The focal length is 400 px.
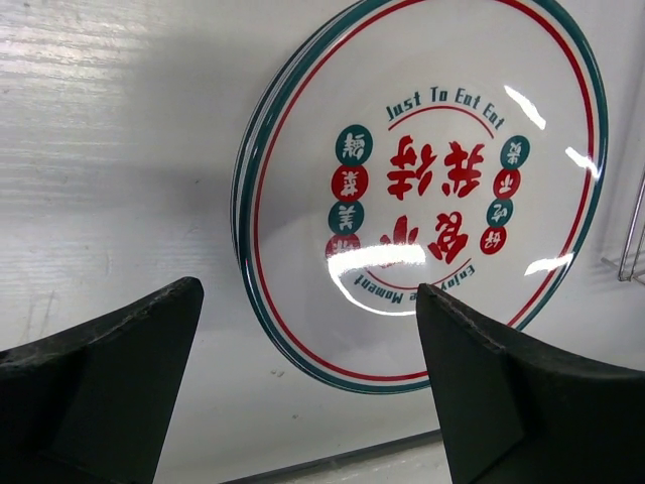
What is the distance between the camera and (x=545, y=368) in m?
0.068

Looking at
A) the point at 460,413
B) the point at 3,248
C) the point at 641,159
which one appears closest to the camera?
the point at 460,413

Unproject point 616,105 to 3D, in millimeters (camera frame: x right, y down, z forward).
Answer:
(197, -94, 262)

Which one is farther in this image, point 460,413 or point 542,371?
point 460,413

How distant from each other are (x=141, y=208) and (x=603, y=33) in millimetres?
281

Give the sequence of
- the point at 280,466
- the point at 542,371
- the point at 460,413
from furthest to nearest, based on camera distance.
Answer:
the point at 280,466 → the point at 460,413 → the point at 542,371

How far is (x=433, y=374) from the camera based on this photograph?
4.91 inches

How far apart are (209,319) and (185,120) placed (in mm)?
101

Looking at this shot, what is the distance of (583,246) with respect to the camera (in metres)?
0.303

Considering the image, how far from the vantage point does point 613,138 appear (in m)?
0.272

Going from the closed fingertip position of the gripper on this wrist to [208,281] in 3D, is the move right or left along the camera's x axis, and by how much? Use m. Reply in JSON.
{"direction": "left", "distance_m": 0.052}

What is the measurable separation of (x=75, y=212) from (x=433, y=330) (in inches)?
6.07

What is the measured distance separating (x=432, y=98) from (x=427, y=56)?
1.8 centimetres

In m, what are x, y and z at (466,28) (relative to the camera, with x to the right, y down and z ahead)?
(0.064, -0.096, 0.174)

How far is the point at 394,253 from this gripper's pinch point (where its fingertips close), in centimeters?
7.0

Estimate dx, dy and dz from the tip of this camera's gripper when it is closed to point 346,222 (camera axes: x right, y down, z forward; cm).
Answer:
(1.7, -2.8, 3.8)

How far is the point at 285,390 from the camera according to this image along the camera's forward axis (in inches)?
9.74

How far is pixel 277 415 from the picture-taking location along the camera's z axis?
25.3 centimetres

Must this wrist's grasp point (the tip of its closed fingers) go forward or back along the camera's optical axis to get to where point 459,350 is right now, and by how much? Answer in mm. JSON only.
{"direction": "back", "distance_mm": 47}

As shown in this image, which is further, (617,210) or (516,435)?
(617,210)

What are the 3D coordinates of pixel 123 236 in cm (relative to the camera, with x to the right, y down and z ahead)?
(-9.1, -0.4, 18.0)

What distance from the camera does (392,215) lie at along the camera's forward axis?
0.195 meters

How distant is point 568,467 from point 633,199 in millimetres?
324

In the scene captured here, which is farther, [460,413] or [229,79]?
[229,79]

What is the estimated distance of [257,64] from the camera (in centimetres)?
17.4

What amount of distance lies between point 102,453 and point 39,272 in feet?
0.396

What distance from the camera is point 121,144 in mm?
166
